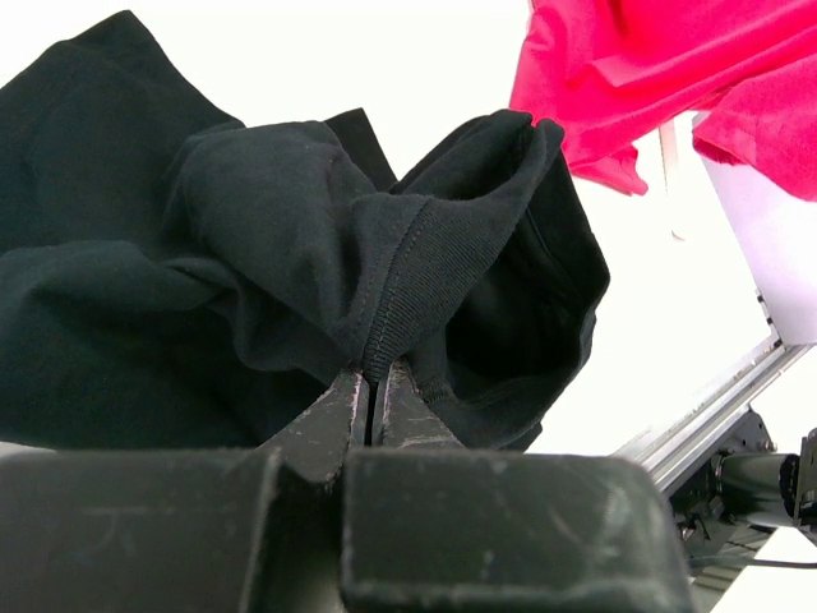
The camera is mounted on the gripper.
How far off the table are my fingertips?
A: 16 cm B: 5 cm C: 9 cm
A: 16 cm
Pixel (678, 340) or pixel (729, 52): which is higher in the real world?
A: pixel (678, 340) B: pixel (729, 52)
B: pixel (729, 52)
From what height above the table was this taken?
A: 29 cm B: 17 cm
A: 29 cm
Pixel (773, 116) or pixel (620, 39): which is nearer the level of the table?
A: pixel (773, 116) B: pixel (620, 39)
B: pixel (620, 39)
